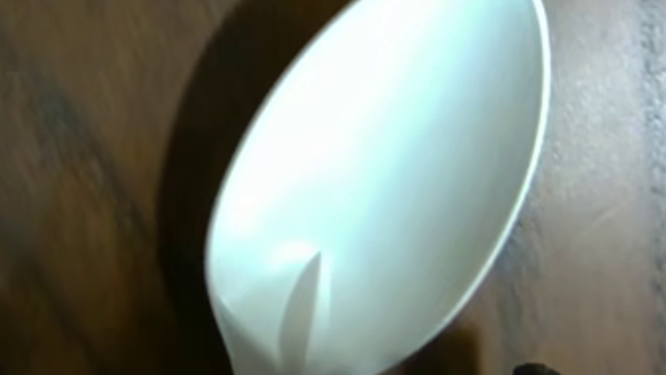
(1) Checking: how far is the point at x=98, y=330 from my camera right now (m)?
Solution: Roughly 0.092 m.
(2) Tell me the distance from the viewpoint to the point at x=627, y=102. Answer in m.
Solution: Roughly 0.098 m.
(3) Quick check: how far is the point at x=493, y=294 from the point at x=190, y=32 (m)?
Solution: Roughly 0.059 m.
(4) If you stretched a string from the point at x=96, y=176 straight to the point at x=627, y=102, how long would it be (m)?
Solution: Roughly 0.075 m.
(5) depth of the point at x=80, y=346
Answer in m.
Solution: Roughly 0.092 m.
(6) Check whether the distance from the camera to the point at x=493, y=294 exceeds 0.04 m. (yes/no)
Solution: Yes.
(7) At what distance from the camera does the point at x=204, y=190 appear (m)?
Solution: Roughly 0.089 m.
